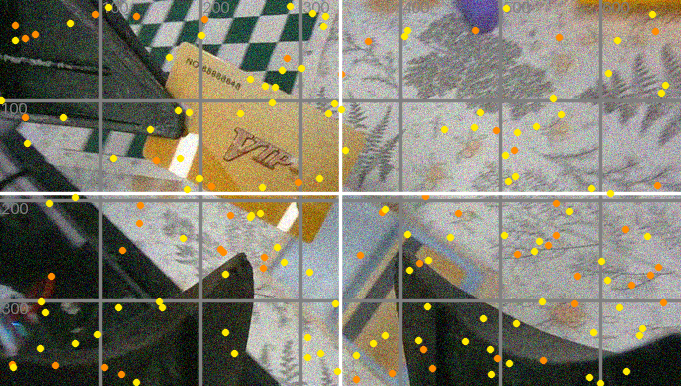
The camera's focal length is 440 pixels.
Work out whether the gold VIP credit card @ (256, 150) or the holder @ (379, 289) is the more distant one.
The holder.

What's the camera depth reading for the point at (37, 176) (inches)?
20.1 in.

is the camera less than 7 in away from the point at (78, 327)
No.

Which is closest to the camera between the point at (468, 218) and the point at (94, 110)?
The point at (94, 110).

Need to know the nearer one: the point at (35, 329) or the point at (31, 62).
The point at (31, 62).

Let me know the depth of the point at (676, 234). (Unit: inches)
10.7 in.

